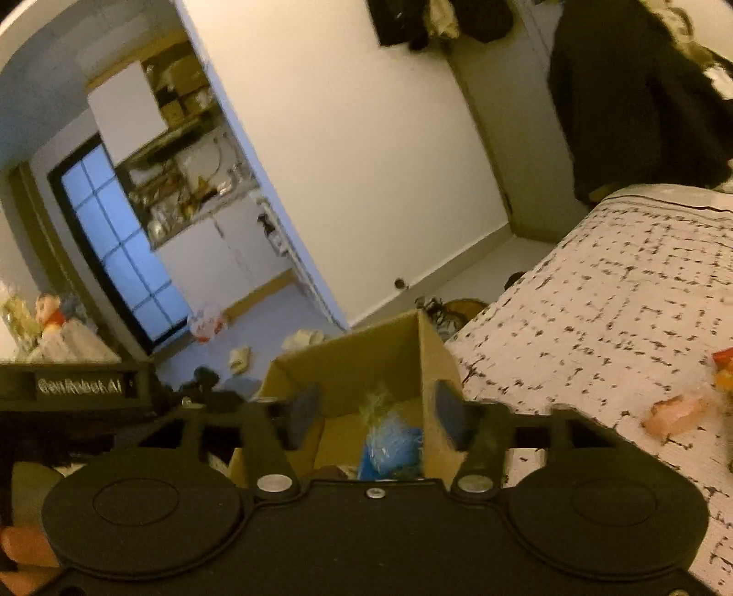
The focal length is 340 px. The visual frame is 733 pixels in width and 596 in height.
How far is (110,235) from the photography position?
2208mm

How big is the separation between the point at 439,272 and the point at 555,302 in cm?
111.5

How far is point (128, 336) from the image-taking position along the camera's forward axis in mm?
2360

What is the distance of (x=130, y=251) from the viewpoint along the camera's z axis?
2.322 meters

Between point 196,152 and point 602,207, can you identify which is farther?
point 196,152

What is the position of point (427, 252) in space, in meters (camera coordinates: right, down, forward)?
(0.215, -0.208, 1.431)

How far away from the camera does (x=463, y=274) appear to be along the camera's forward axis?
4.847ft

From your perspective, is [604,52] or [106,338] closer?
[604,52]

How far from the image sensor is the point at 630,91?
34.4 cm

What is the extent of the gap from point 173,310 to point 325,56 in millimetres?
2421

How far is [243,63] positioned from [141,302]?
2344 millimetres

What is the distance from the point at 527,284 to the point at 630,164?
32.6 cm

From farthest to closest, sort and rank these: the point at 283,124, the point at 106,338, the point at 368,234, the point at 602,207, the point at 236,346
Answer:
the point at 106,338, the point at 236,346, the point at 368,234, the point at 283,124, the point at 602,207

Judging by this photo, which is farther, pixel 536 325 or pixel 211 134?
pixel 211 134

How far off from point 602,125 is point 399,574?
65.5 cm

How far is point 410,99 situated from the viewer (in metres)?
1.221

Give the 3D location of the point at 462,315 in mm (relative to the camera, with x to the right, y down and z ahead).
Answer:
(312, 49, 1208)

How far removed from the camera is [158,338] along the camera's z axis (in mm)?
2594

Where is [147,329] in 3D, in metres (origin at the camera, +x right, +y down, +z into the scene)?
(-2.020, 0.246, 2.534)

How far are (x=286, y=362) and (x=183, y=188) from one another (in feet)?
8.729

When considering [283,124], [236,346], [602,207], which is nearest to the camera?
[602,207]

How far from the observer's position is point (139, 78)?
1.639 m

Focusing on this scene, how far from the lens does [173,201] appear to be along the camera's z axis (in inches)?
90.30
